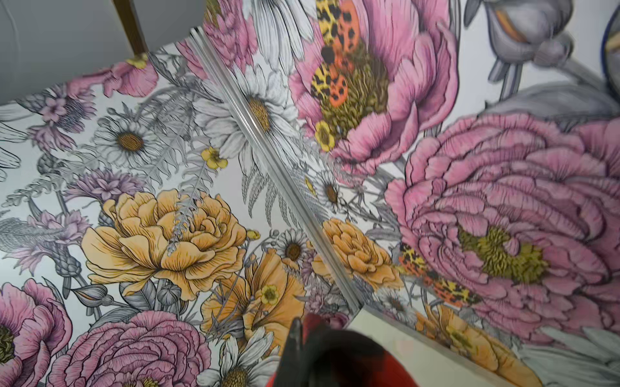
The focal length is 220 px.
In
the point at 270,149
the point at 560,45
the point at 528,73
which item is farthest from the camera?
the point at 270,149

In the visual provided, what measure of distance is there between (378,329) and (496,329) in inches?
13.07

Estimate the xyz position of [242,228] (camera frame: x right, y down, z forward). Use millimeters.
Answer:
(-180, 66, 635)

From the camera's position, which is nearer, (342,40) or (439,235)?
(342,40)

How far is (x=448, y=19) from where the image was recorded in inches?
8.62

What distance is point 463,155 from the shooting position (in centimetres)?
27.7

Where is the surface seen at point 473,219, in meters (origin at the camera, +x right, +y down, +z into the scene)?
(0.244, 0.021, 0.312)

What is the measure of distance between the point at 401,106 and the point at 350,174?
180mm

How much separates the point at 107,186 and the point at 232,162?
28.4 cm

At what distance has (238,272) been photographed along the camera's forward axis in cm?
62.8

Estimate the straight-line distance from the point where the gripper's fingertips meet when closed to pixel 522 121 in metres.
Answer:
0.283

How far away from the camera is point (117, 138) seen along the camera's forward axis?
50.6 cm

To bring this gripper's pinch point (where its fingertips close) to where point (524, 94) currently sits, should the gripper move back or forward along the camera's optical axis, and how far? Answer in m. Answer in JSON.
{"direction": "forward", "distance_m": 0.112}

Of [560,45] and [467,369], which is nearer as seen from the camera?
[560,45]

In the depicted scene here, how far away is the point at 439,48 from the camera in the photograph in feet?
0.775

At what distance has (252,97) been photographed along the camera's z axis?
1.939ft

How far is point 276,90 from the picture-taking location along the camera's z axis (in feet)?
1.626

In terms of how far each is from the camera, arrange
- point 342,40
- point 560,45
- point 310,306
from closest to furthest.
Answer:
point 560,45
point 342,40
point 310,306

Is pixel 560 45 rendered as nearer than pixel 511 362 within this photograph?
Yes

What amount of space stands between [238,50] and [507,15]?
50.0cm

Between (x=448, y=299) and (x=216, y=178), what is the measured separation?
61.6cm

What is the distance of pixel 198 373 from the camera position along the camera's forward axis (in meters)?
0.575

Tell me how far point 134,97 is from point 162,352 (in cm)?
59.1

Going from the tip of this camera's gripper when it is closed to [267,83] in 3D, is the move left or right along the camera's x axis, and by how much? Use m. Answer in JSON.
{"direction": "left", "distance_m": 0.085}

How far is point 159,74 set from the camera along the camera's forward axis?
542mm

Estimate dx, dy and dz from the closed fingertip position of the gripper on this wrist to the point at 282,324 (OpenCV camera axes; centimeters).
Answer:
(-6.8, 30.7, 59.5)

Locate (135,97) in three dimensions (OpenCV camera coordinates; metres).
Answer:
(-0.404, -0.241, 0.521)
